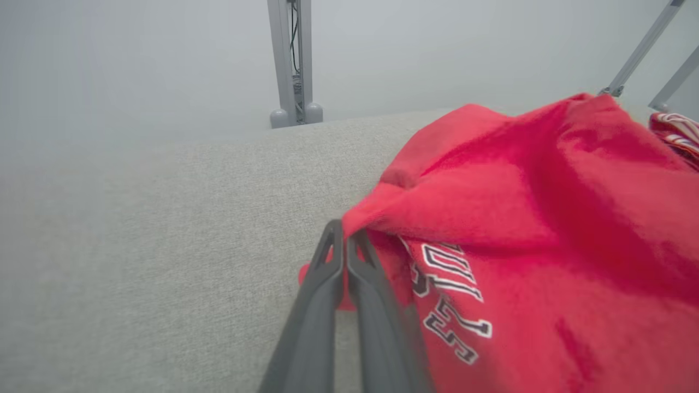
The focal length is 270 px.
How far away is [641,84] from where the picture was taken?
0.766m

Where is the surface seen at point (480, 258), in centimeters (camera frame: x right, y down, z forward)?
(5.4, 2.9, 11.1)

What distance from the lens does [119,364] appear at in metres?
0.132

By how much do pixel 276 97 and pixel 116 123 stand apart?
299mm

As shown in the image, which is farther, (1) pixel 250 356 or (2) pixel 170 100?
(2) pixel 170 100

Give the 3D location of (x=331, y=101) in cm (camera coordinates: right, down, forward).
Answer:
(-3.9, -20.0, 61.2)

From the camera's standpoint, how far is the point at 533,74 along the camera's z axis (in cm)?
71.2

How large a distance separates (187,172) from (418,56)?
1.740 feet

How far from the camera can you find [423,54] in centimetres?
58.7

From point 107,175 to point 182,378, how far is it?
0.679ft

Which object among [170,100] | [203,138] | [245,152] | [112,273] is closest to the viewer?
[112,273]

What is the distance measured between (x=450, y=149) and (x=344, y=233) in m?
0.076

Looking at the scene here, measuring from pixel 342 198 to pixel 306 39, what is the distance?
0.410m

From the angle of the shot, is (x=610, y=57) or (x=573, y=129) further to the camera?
(x=610, y=57)

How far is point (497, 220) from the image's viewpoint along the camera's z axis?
0.117 m

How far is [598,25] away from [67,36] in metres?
1.104

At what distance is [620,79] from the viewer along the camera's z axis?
2.572ft

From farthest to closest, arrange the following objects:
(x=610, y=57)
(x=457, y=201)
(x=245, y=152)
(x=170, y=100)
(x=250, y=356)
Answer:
(x=610, y=57) > (x=170, y=100) > (x=245, y=152) > (x=250, y=356) > (x=457, y=201)

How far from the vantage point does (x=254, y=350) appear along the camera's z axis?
0.140 m

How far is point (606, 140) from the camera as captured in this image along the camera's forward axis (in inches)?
4.91

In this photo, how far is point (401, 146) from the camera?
0.929 ft

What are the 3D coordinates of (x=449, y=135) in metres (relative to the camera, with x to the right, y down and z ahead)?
(0.054, -0.029, 0.144)

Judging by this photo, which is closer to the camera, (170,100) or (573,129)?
(573,129)
